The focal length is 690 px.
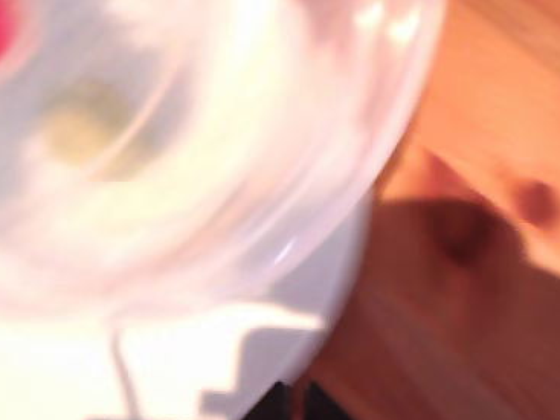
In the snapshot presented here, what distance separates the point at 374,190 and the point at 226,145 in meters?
0.06

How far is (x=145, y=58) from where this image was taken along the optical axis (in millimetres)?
266

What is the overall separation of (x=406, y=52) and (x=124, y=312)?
5.42 inches

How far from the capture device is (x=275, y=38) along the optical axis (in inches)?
10.22

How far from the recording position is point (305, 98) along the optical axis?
0.25 meters

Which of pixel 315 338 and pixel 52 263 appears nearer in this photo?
pixel 315 338

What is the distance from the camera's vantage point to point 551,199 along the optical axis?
0.23m

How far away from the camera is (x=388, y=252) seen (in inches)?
9.43

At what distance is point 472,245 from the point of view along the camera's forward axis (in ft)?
0.77

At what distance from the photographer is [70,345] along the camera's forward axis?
248 mm

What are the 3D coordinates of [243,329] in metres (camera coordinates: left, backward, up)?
(0.012, -0.234, -0.041)

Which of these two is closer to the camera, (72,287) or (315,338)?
(315,338)

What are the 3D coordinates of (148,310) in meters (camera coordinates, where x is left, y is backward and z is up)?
(0.046, -0.244, -0.036)

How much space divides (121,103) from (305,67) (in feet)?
0.23

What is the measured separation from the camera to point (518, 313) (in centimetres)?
22.6

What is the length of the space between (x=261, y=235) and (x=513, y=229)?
85 millimetres

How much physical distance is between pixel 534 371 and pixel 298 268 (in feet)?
0.27

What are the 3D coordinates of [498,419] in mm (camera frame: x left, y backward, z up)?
(-70, -219, -67)

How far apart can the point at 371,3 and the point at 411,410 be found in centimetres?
14.5

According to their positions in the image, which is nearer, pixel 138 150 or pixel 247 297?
pixel 247 297

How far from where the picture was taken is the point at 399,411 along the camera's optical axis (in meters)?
0.23
